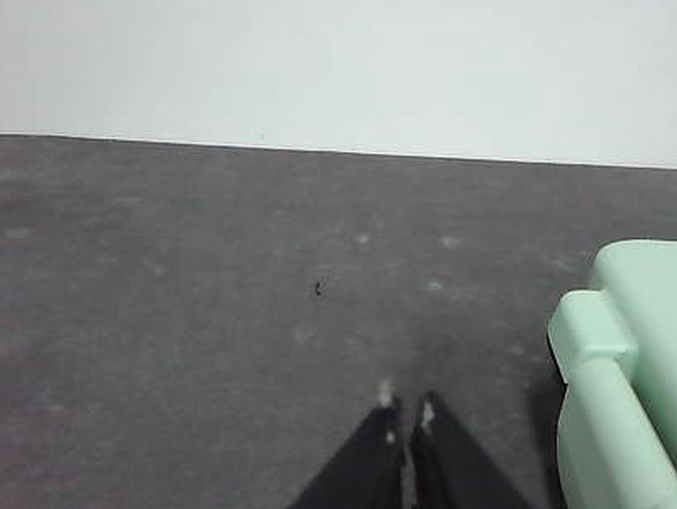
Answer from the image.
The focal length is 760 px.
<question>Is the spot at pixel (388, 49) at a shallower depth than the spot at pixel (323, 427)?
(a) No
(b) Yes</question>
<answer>(a) No</answer>
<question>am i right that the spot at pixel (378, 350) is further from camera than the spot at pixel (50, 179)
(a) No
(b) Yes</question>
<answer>(a) No</answer>
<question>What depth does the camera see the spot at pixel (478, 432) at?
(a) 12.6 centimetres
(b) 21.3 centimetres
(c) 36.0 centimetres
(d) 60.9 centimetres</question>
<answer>(c) 36.0 centimetres</answer>
